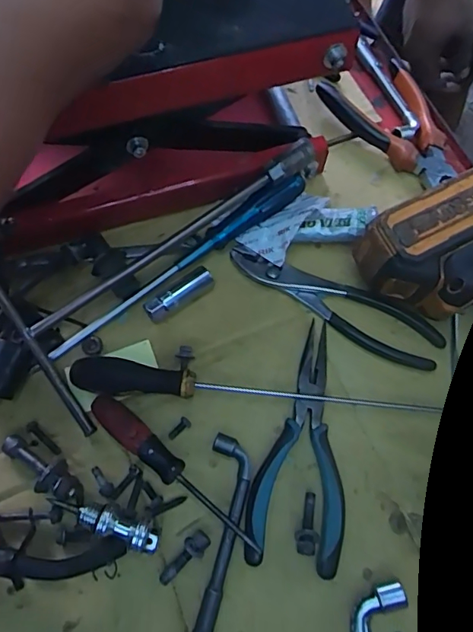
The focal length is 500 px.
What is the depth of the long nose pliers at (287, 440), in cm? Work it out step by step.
Edges: (313, 321), (331, 579)
Physical size parallel to the image plane ≈ 20.2 cm
Size in pixels = √((331 - 313)² + (579 - 321)²) = 259 px
Distance = focal length · physical size / size in pixels = 500 · 20.2 / 259 = 39.0 cm
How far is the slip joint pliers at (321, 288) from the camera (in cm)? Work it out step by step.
Edges: (231, 249), (445, 347)
Physical size parallel to the image plane ≈ 20.7 cm
Size in pixels = √((445 - 231)² + (347 - 249)²) = 235 px
Distance = focal length · physical size / size in pixels = 500 · 20.7 / 235 = 44.0 cm
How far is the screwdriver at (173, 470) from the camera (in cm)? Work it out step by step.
Edges: (96, 396), (255, 551)
Physical size parallel to the image plane ≈ 16.8 cm
Size in pixels = √((255 - 96)² + (551 - 396)²) = 222 px
Distance = focal length · physical size / size in pixels = 500 · 16.8 / 222 = 37.8 cm
